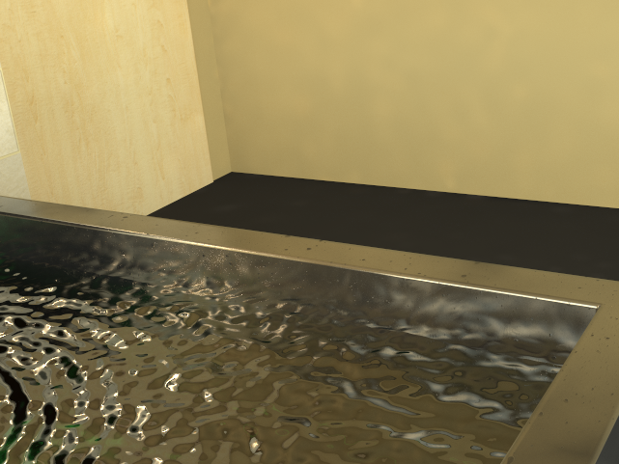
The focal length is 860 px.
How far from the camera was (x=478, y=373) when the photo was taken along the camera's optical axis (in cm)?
136

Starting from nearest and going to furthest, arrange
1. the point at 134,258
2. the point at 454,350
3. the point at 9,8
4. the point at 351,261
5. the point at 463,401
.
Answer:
the point at 463,401 < the point at 454,350 < the point at 351,261 < the point at 134,258 < the point at 9,8

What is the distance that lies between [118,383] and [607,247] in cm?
240

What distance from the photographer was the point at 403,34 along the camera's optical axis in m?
3.93

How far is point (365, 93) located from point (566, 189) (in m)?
1.06

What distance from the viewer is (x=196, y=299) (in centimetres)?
174

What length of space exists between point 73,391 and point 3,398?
12 centimetres

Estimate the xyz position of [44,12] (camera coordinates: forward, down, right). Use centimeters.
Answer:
(357, -92, -111)

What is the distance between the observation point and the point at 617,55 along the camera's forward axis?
11.4 ft

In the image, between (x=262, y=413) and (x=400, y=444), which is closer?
(x=400, y=444)

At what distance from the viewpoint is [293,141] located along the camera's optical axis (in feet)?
14.7

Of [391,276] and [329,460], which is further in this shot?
[391,276]

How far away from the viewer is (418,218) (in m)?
3.82

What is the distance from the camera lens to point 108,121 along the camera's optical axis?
3.95m

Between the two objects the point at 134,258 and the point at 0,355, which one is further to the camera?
the point at 134,258

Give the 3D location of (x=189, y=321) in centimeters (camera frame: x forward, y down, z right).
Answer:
(165, 17, -23)

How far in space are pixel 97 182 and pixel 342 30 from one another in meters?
1.37

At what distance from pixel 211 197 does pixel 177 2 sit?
0.99m

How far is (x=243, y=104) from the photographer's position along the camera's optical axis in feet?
15.0

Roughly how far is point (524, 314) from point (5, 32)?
108 inches

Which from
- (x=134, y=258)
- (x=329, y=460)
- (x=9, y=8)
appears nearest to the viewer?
(x=329, y=460)

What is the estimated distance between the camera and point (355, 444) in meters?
1.22

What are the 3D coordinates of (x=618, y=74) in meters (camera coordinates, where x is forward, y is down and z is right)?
(3.49, -0.64, 1.26)
